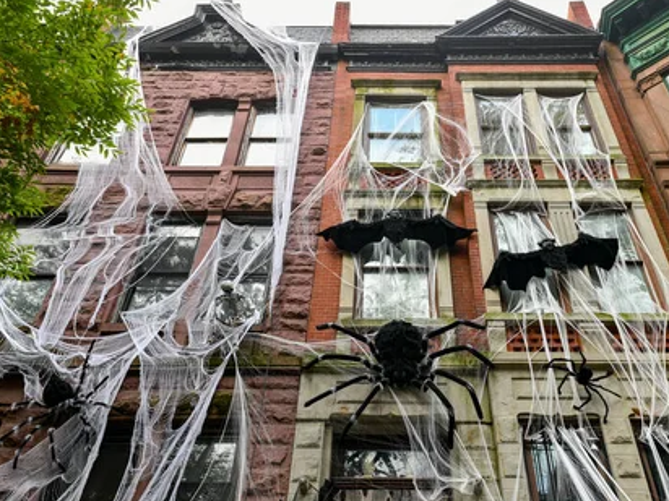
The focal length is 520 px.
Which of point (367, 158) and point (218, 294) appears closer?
point (218, 294)

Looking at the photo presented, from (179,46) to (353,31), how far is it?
15.2ft

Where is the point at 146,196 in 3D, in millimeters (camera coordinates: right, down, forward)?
(-3644, -1047, 10661)

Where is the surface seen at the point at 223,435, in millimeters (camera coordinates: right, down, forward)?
(-1553, 2622, 7509)

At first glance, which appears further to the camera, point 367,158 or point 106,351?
point 367,158

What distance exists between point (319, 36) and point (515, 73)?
5.77 meters

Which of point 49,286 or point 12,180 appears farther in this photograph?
point 49,286

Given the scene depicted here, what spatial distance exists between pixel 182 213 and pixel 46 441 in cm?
482

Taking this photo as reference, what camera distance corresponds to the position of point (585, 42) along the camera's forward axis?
40.8ft

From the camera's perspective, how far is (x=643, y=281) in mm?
8463

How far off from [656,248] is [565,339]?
9.55 feet

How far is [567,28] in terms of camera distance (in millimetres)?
12870

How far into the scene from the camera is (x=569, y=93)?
38.7 feet

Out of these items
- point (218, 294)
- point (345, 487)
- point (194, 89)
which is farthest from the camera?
point (194, 89)

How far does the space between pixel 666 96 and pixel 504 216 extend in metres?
4.67

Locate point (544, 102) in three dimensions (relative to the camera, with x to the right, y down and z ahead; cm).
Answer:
(480, -337, 1156)

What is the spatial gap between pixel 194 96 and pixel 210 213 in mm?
4031

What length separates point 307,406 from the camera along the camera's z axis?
24.3 feet

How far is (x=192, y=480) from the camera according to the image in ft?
24.2

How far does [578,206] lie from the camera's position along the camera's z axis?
943 centimetres

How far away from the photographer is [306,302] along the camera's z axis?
29.4ft

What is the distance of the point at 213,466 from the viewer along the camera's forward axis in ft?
24.5

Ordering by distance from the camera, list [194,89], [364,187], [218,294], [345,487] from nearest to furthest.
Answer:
[345,487]
[218,294]
[364,187]
[194,89]
